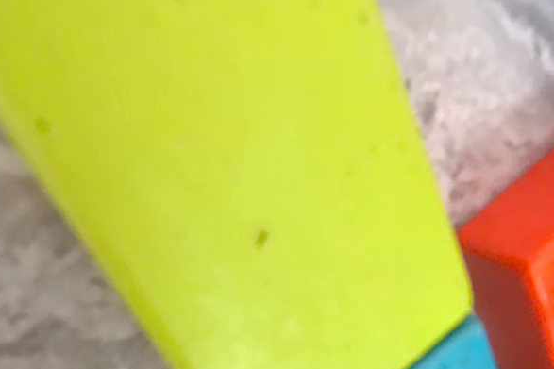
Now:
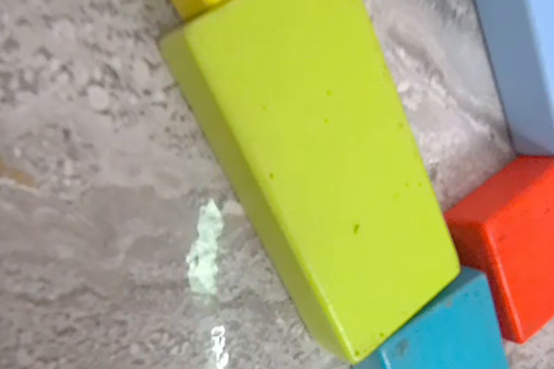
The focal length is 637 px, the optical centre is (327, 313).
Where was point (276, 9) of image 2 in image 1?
out of view
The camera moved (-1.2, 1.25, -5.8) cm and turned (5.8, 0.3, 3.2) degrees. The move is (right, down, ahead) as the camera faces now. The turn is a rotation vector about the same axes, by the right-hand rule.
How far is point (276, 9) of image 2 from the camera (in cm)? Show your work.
Same point in image 1: out of view, so can't triangulate
Depth ≈ 9.6 cm
